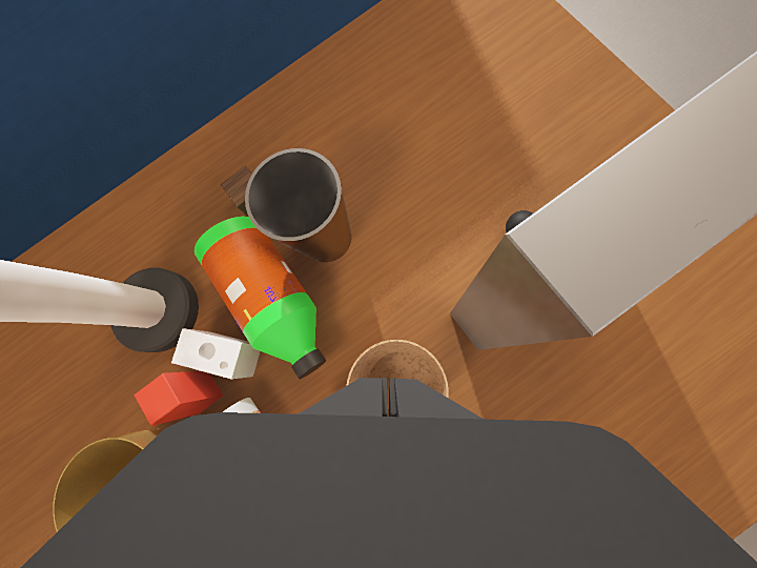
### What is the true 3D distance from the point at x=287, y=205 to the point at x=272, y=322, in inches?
4.5 inches.

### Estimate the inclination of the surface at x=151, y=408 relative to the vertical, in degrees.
90 deg.

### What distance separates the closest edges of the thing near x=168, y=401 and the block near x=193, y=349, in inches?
0.2 inches.

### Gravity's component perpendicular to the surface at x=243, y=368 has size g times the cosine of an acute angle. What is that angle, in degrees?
90 deg.

